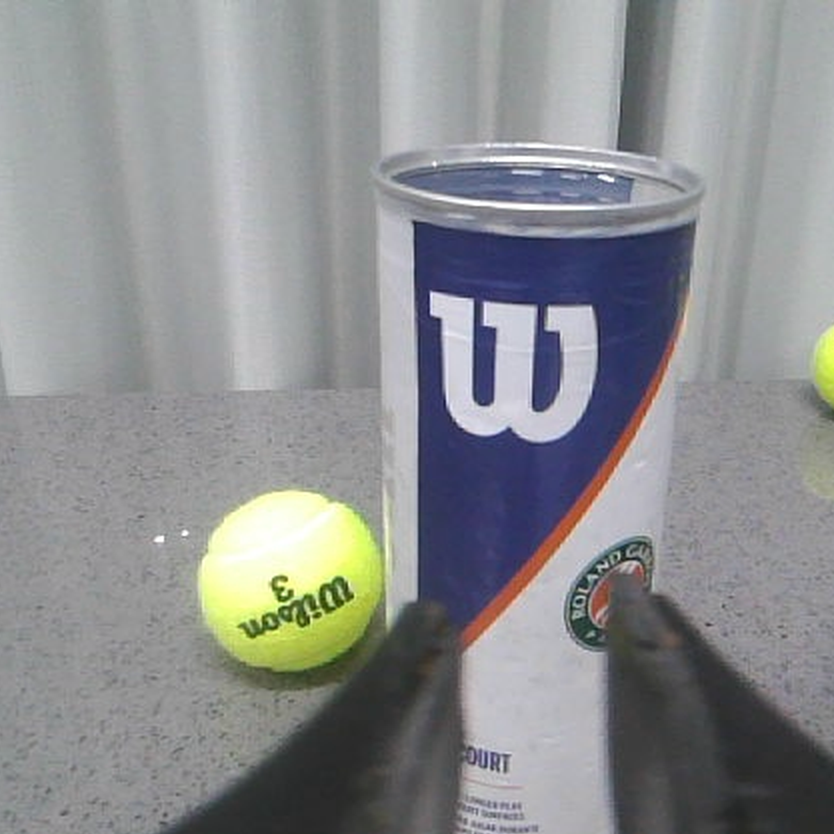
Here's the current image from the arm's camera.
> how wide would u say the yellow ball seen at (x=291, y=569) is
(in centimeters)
6.6 centimeters
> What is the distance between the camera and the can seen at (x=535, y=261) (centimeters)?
19.3 centimeters
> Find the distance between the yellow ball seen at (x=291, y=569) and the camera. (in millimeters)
354 millimeters
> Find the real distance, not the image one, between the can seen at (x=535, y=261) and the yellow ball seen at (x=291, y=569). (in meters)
0.201 meters
